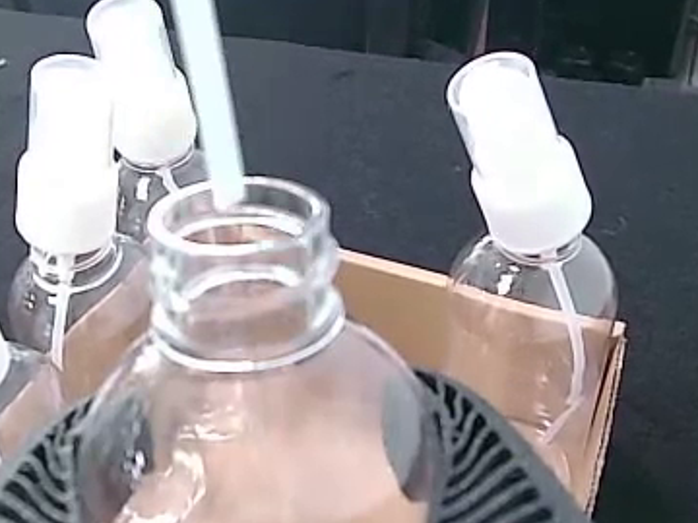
(1) Work out how far the box at (588,415) is from the camera's viewpoint.
Solution: 23.8 cm
(2) Work out how far the spot at pixel (697,413) is from the camera's viewpoint.
Solution: 28.9 cm
(3) Work out how far the spot at pixel (640,270) is from the camera's viewpoint.
Solution: 33.3 cm
(4) Work out how far the spot at pixel (629,448) is from the camera's viewpoint.
Solution: 28.1 cm
